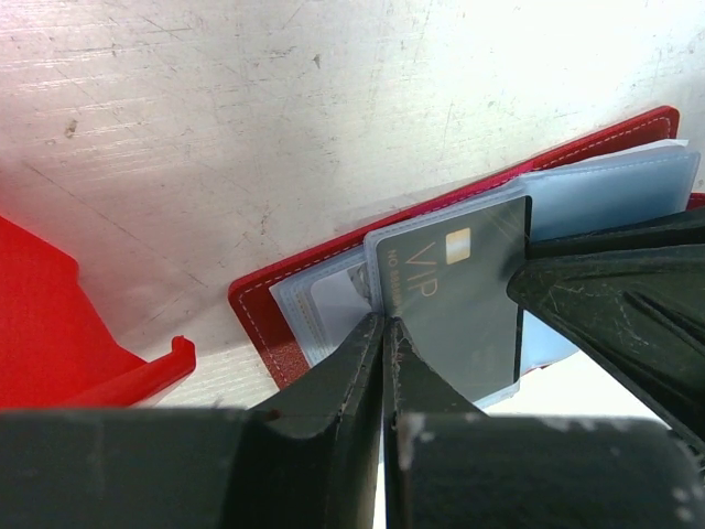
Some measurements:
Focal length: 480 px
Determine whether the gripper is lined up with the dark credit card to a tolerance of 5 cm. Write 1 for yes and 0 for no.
1

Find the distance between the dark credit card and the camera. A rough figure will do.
15 cm

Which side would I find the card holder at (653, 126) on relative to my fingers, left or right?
right

